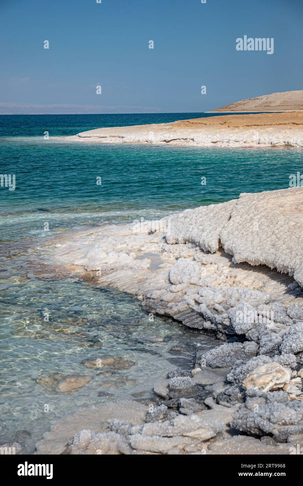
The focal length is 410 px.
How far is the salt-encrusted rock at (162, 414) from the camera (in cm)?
464.1
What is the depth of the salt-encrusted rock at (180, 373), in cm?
562.5
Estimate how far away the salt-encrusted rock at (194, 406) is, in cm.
478.1
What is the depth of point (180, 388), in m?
5.242
